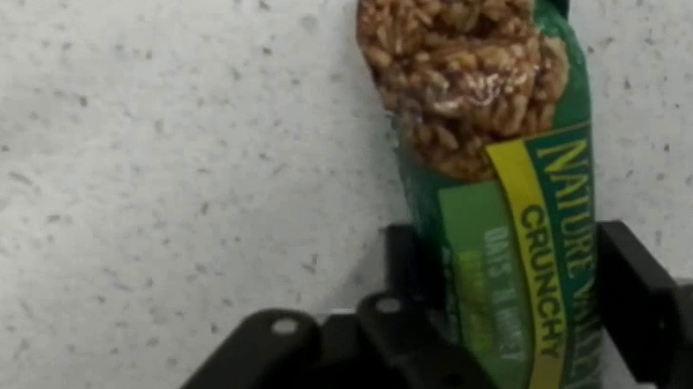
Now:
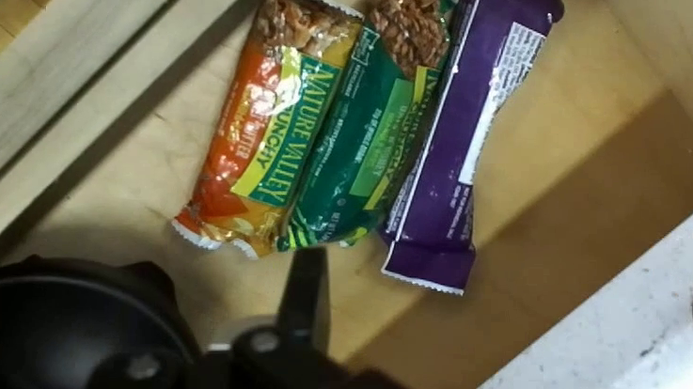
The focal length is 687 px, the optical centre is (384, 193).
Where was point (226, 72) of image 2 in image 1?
out of view
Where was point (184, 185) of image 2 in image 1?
out of view
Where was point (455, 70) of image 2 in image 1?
out of view
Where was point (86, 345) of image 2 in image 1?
out of view
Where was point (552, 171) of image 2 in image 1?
out of view
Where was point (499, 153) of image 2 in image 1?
out of view
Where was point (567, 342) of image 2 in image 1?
out of view
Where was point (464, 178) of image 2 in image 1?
out of view
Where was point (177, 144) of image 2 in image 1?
out of view
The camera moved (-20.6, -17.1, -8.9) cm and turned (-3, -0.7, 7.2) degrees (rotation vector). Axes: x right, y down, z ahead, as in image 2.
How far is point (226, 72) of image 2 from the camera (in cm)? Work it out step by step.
Match in image 1: out of view, so can't triangulate
Estimated depth ~ 29.9 cm
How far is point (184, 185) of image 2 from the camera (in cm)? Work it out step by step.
Match in image 1: out of view, so can't triangulate
Estimated depth ~ 31.5 cm
